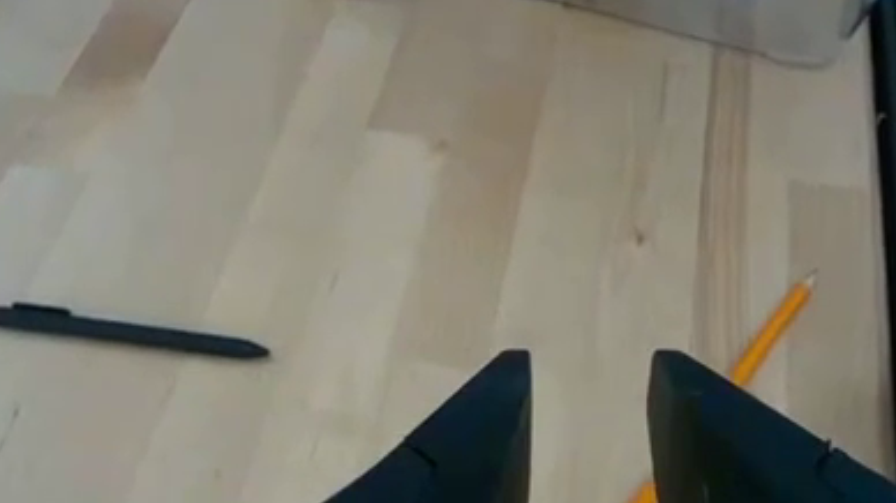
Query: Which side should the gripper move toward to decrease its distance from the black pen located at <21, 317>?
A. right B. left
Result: B.
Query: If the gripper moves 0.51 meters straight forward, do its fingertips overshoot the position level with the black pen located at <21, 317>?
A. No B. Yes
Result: B.
